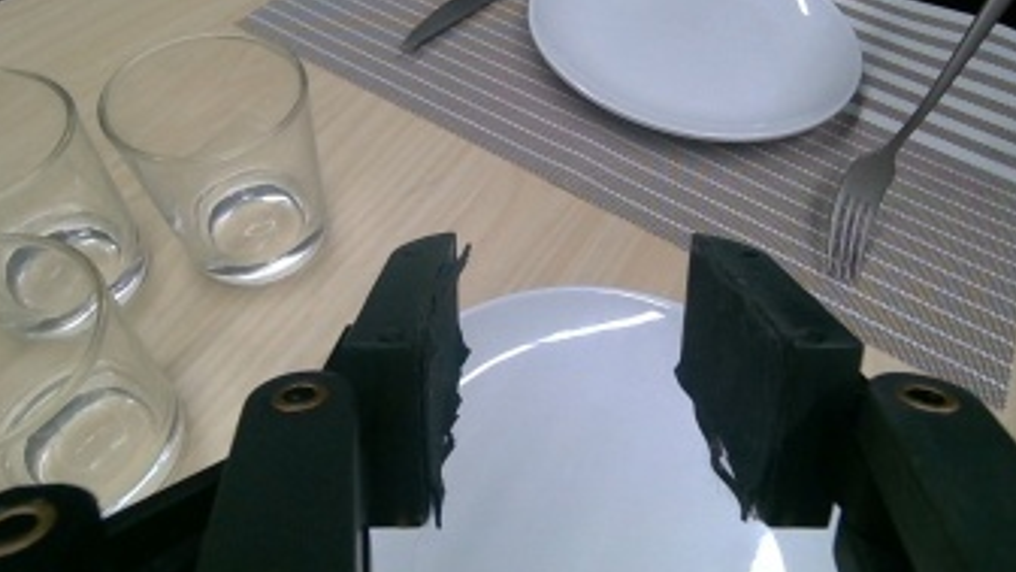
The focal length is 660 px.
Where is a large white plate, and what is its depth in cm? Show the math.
Pixel: (687, 34)
Endpoints: (534, 26), (860, 53)
Apparent size = sqrt((860 - 534)^2 + (53 - 26)^2) = 327 px
True size: about 19.7 cm
Depth = focal length * true size / apparent size = 660 * 19.7 / 327 = 39.8 cm
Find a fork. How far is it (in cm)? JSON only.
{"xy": [869, 174], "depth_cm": 35.7}
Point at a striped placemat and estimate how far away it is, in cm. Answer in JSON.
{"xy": [932, 307], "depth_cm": 30.9}
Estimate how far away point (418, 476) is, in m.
0.08
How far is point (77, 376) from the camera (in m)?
0.18
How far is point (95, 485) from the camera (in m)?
0.20
